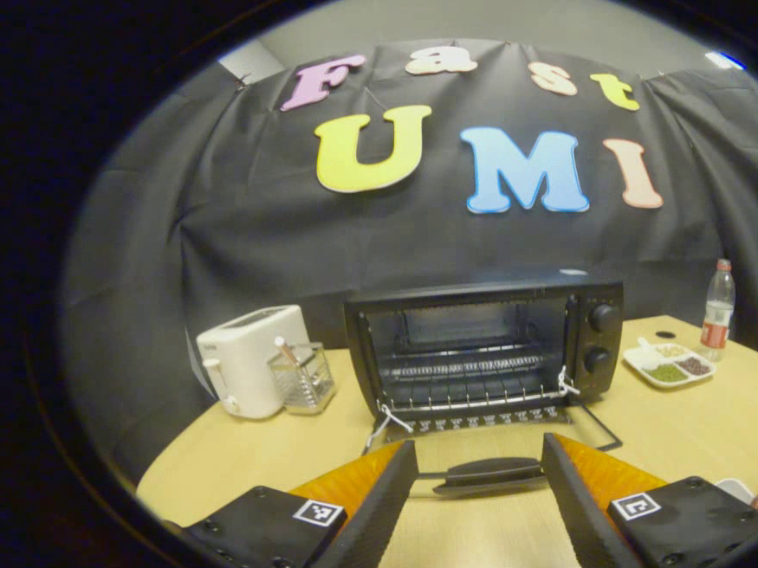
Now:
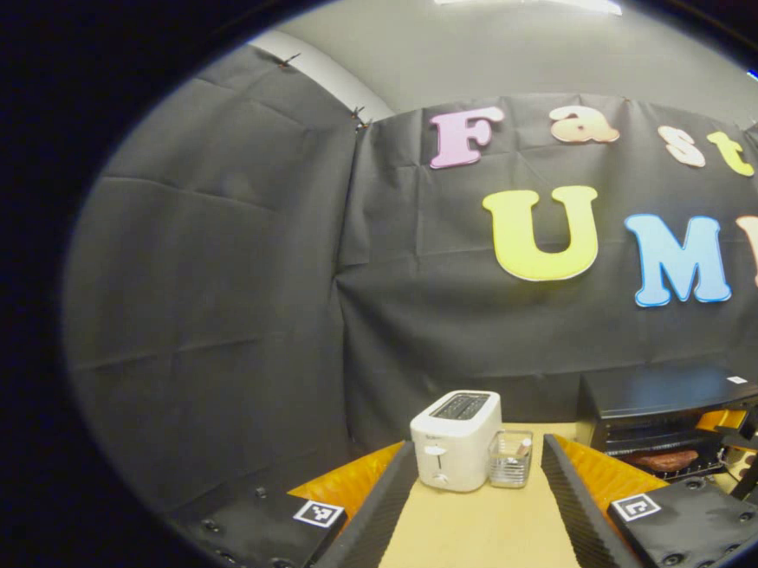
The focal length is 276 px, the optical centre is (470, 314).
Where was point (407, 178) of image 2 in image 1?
[257, 123]
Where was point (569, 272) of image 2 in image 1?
[388, 180]
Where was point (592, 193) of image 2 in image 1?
[426, 110]
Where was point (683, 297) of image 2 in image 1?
[526, 204]
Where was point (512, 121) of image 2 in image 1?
[372, 64]
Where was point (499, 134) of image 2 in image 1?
[354, 75]
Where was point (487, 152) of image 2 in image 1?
[336, 91]
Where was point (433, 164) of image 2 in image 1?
[283, 107]
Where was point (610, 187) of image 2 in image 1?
[453, 108]
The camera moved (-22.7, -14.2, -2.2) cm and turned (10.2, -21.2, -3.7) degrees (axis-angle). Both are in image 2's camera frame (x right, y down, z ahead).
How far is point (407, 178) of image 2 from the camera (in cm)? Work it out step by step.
In image 1: (257, 123)
Lens distortion: too large to triangulate
Depth by eye ≈ 90.4 cm
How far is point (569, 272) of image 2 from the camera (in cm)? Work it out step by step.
In image 1: (388, 180)
Lens distortion: too large to triangulate
Depth by eye ≈ 75.4 cm
